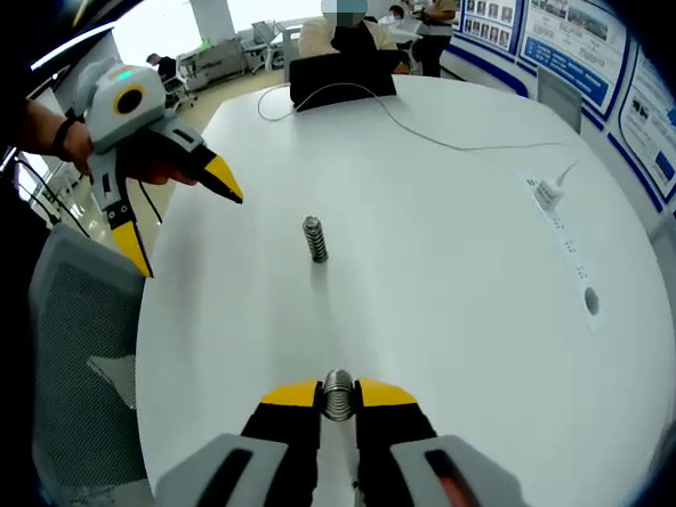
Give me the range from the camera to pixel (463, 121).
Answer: 382 mm
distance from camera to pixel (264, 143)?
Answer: 365 mm
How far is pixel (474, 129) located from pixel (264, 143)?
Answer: 390 mm
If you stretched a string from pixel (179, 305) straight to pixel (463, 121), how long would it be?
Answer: 558 mm
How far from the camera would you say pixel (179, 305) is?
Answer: 223 mm
